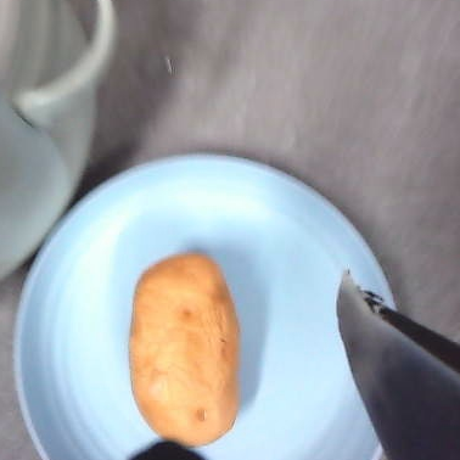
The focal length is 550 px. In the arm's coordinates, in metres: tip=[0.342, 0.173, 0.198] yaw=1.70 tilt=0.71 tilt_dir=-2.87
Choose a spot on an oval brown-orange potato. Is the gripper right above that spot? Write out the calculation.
Oval brown-orange potato: pixel (185, 332)
Spot straight below the gripper: (189, 341)
Error right in the image ≈ -0.001 m
Error up in the image ≈ 0.004 m
Image right, in the arm's axes = (cos(yaw), sin(yaw)) = (cos(1.70), sin(1.70)) = (-0.129, 0.992)
Image up, in the arm's axes = (-sin(yaw), cos(yaw)) = (-0.992, -0.129)
Move = error right × image right + error up × image up = -0.001 × (-0.129, 0.992) + 0.004 × (-0.992, -0.129) = (-0.004, -0.002) m
Goal = tip + move = (0.342, 0.173) + (-0.004, -0.002) = (0.338, 0.171) m
Length of the move = √((-0.004)² + (-0.002)²) = 0.004 m
Lined up (within 0.02 m)? 0.004 < 0.02, so yes
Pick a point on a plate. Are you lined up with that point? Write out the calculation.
Plate: pixel (282, 243)
Spot straight below the gripper: (189, 341)
Error right in the image ≈ 0.052 m
Error up in the image ≈ 0.057 m
Image right, in the arm's axes = (cos(yaw), sin(yaw)) = (cos(1.70), sin(1.70)) = (-0.129, 0.992)
Image up, in the arm's axes = (-sin(yaw), cos(yaw)) = (-0.992, -0.129)
Move = error right × image right + error up × image up = 0.052 × (-0.129, 0.992) + 0.057 × (-0.992, -0.129) = (-0.063, 0.044) m
Goal = tip + move = (0.342, 0.173) + (-0.063, 0.044) = (0.279, 0.217) m
Length of the move = √((-0.063)² + 0.044²) = 0.077 m
Lined up (within 0.02 m)? 0.077 ≥ 0.02, so no
